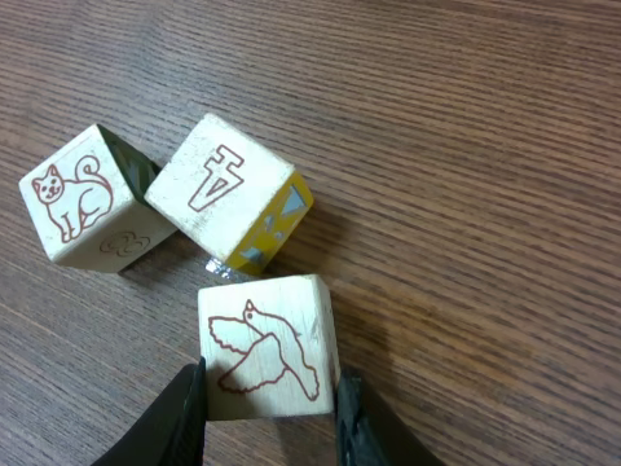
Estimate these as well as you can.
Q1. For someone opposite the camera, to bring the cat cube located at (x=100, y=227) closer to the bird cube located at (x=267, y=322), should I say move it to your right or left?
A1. left

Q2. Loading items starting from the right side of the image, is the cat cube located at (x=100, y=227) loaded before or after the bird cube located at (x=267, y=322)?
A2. after

